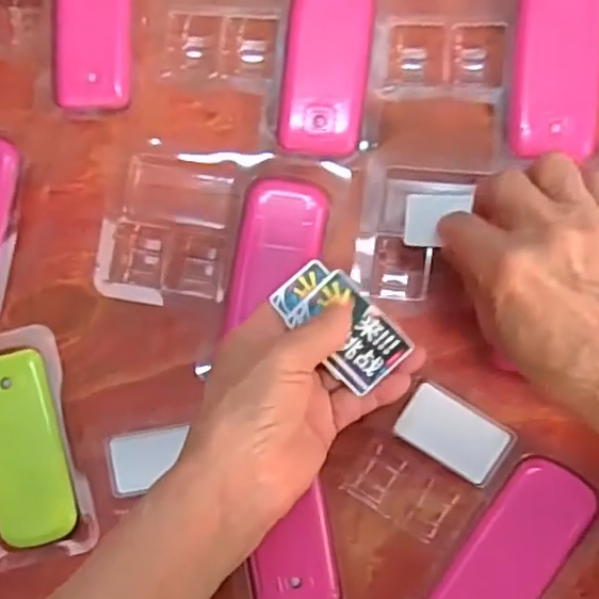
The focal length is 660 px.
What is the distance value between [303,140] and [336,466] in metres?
0.18

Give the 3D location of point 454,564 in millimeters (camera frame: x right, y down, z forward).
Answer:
(80, 138, 327)

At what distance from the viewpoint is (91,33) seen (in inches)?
16.10

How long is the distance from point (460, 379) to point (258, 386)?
14.5 cm

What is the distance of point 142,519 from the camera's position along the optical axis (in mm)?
242

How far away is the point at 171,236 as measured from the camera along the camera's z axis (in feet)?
1.25

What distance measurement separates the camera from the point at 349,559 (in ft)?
1.11

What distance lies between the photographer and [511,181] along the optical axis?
12.38 inches

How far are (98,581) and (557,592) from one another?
0.23 meters

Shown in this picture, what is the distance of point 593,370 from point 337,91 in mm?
206

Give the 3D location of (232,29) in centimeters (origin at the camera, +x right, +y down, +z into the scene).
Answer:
(-4.0, -14.6, 40.7)

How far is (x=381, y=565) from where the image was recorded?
338 millimetres

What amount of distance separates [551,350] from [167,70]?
10.52 inches

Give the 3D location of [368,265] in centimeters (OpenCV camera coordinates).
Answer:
(3.5, -1.4, 36.6)

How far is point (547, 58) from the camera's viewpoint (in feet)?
1.29

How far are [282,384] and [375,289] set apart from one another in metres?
0.12

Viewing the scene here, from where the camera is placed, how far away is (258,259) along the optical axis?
1.213 feet

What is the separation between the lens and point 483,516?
0.33m
